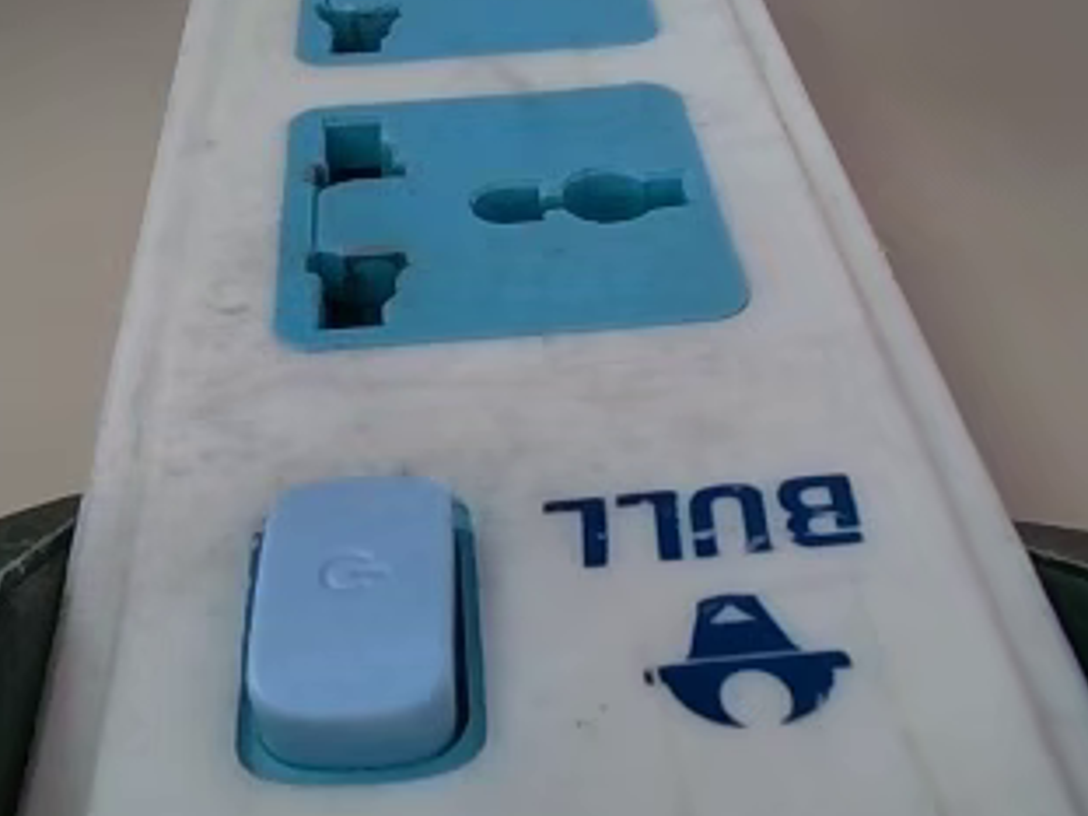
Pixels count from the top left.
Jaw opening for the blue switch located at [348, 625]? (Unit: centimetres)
1.2 cm, roughly.
